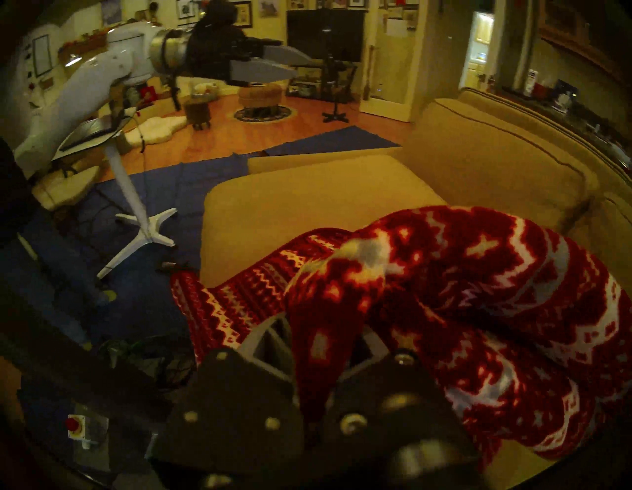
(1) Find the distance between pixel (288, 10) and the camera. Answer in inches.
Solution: About 142.4 inches
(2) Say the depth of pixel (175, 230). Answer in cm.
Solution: About 158.7 centimeters
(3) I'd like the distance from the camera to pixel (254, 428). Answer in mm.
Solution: About 53 millimeters
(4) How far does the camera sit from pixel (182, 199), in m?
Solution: About 1.846 meters
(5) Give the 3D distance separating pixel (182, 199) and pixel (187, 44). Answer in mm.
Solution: About 1791 millimeters
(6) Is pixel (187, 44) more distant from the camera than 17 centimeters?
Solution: Yes
